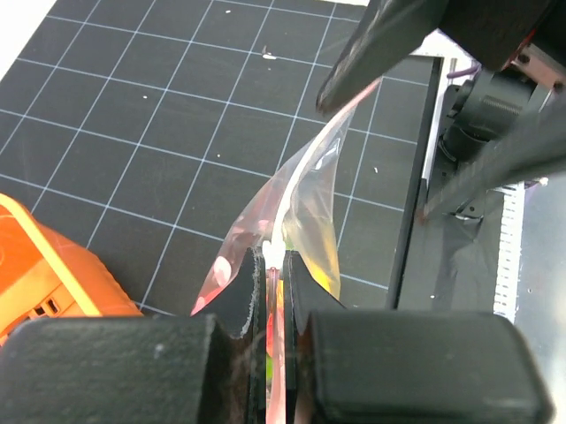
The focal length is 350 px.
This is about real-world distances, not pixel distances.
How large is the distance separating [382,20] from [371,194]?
13.35 inches

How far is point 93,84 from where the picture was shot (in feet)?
1.874

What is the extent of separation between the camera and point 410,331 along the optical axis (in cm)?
3.4

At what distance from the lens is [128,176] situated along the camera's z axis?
503 millimetres

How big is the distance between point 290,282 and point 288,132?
428mm

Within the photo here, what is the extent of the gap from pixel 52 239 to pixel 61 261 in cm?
5.0

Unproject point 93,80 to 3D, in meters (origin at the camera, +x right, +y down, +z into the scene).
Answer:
(-0.318, -0.223, 0.574)

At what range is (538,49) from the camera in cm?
15.0

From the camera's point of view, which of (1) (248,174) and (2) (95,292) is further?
(1) (248,174)

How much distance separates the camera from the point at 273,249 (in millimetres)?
137

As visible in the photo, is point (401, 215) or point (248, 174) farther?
point (248, 174)

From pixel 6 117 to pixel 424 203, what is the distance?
661 mm

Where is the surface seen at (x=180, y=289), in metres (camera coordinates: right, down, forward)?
(-0.130, 0.095, 0.438)

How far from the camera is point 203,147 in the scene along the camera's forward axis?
20.08 inches

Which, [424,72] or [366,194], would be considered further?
[424,72]

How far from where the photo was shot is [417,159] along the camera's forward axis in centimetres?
47.6

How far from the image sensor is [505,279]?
40.7 centimetres

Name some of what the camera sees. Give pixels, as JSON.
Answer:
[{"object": "pink-red zipper", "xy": [276, 285]}]
